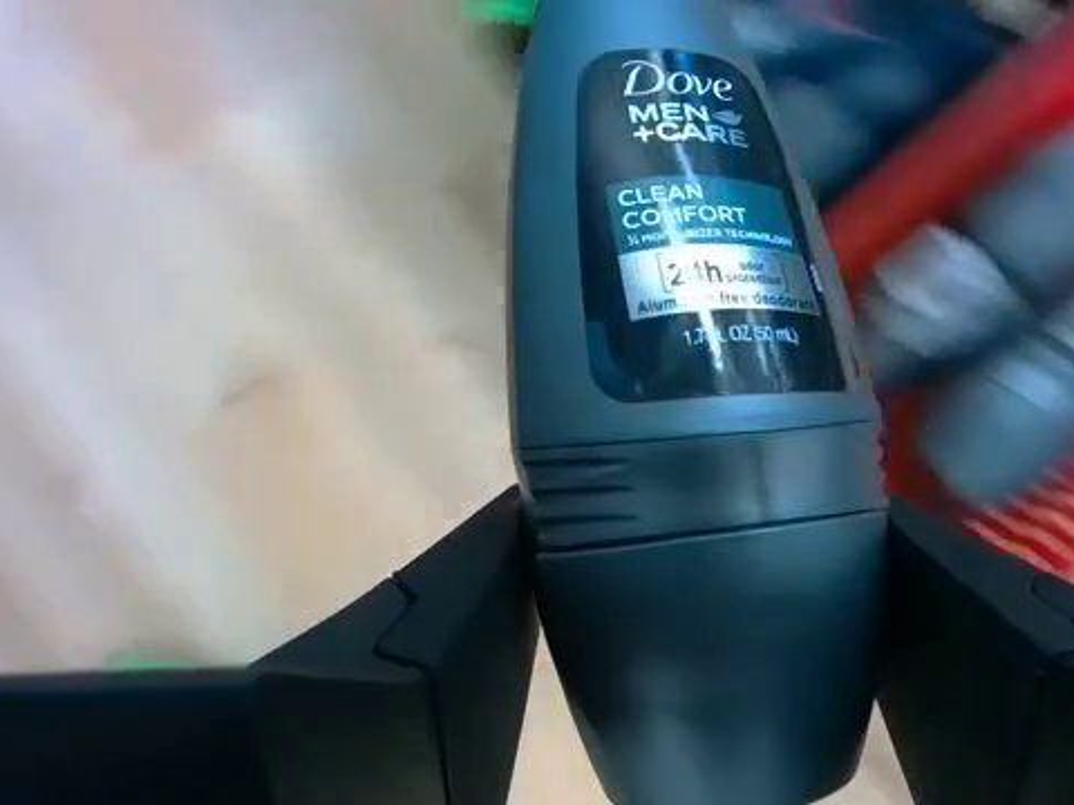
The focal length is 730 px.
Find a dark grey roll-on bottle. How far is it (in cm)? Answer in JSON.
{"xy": [696, 412], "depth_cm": 7.7}
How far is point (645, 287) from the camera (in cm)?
8.1
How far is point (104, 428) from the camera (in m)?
0.283
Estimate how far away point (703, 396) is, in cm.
7.8
